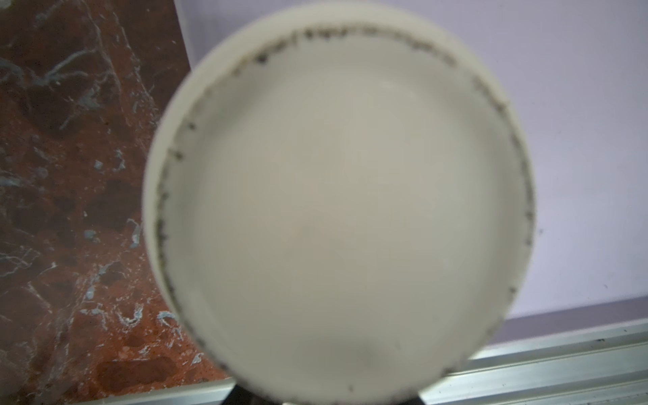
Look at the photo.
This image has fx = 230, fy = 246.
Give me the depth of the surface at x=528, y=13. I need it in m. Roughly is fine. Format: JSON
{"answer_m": 0.11}
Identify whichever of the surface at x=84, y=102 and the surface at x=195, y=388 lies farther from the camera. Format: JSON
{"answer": "surface at x=195, y=388"}
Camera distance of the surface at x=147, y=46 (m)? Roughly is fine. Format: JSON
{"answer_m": 0.11}
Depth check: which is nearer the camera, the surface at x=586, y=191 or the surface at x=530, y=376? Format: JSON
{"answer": "surface at x=586, y=191"}
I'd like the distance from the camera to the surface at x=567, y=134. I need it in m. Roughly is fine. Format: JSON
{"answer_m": 0.12}
